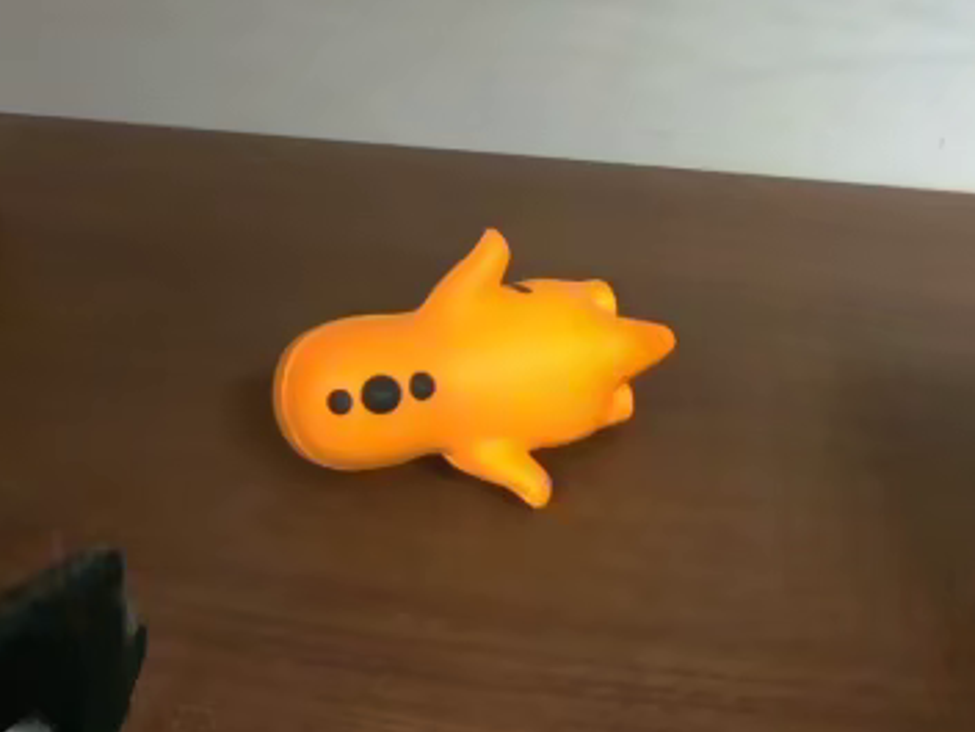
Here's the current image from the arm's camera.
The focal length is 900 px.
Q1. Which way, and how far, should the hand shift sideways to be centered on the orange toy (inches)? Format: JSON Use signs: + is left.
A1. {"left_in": 1.3}

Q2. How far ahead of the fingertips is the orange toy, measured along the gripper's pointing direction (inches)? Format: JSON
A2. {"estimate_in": 8.0}

